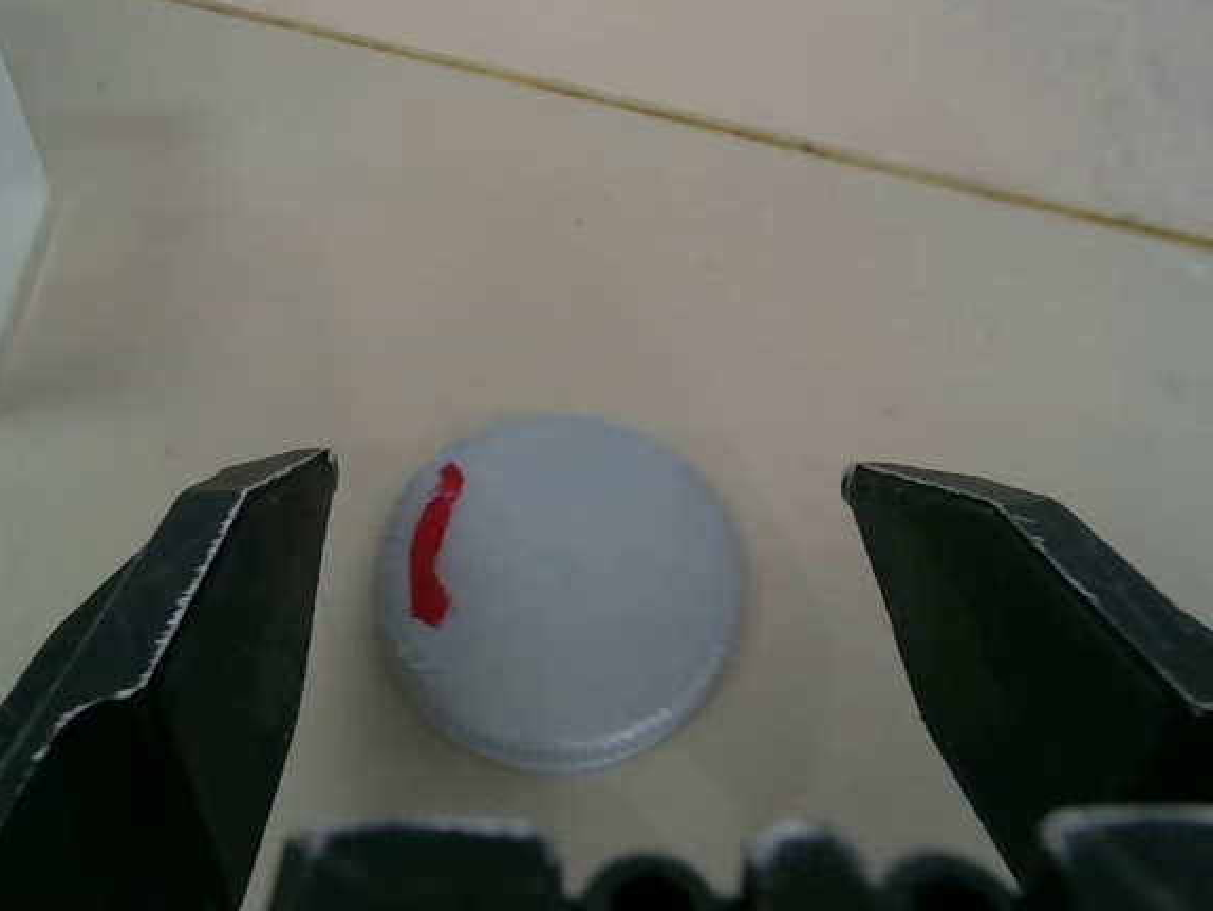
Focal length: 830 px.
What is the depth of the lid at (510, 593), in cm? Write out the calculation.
True span ≈ 5.2 cm
Endpoints: (377, 593), (742, 593)
Span in pixels = 742 - 377 = 365 px
Depth = focal length × true span / span in pixels = 830 × 5.2 / 365 = 11.8 cm
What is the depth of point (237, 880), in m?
0.068
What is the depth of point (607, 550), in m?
0.118
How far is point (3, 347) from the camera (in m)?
0.166
